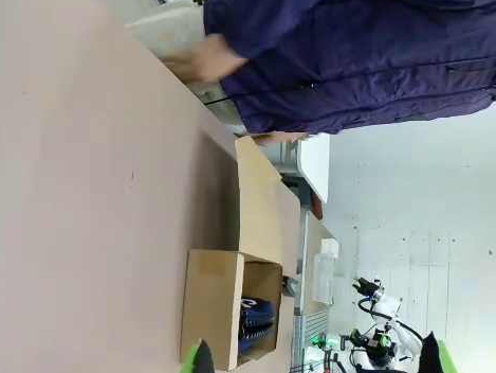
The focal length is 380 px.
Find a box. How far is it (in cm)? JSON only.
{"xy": [221, 286], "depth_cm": 56.4}
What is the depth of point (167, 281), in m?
0.527
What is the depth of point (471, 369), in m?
3.075
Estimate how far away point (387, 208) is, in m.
3.443
